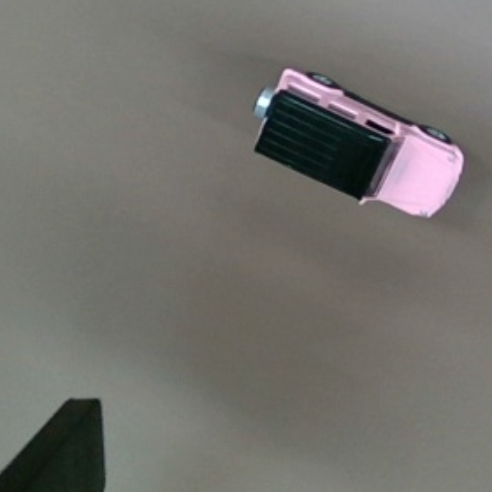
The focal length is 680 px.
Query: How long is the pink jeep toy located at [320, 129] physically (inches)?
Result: approximately 5.1 inches
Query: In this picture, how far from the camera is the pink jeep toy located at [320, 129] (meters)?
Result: approximately 0.388 meters
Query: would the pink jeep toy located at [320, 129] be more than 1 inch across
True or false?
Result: true
